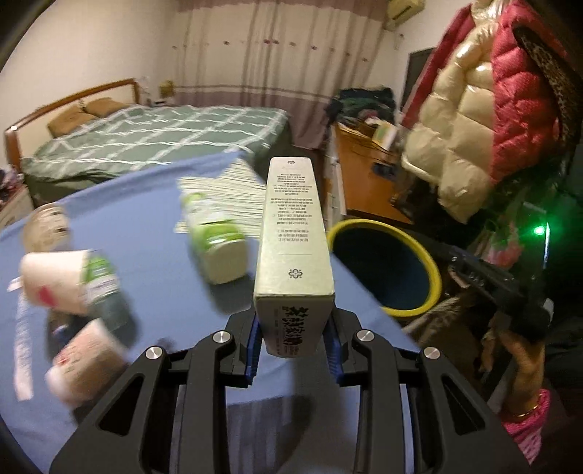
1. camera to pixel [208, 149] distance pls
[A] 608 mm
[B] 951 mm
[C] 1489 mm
B
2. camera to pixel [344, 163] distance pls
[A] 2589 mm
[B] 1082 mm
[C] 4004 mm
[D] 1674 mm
B
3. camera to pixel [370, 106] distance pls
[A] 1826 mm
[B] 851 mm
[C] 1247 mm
A
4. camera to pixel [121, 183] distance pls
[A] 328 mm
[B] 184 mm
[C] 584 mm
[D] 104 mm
A
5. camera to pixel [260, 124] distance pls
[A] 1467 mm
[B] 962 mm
A
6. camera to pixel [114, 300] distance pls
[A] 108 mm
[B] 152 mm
B
